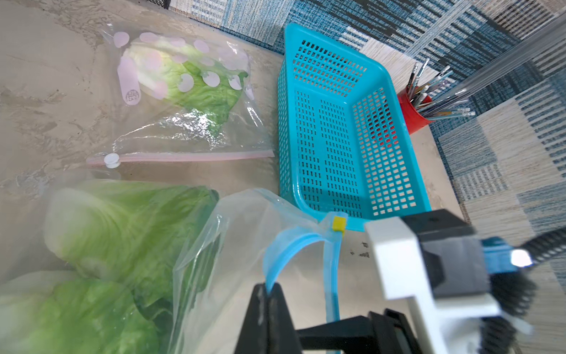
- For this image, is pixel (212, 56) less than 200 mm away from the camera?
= Nope
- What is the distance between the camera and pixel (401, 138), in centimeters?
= 46.6
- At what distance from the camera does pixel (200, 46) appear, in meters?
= 0.347
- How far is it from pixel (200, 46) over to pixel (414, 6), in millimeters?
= 463
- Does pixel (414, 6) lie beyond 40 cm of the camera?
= Yep
